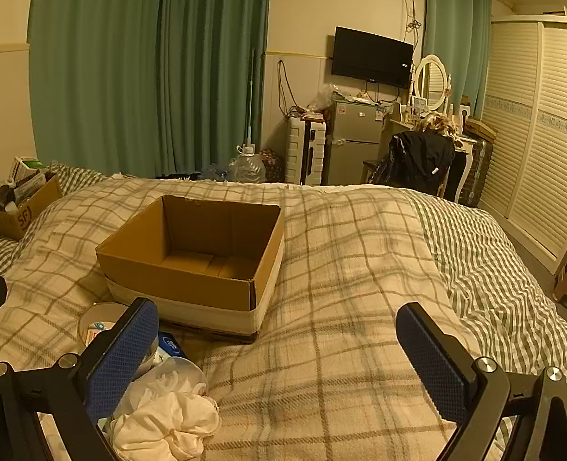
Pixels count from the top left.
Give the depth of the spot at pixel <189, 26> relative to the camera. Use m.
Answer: 1.87
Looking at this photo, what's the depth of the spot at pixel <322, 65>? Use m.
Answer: 2.10
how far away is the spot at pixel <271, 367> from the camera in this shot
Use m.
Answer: 0.26
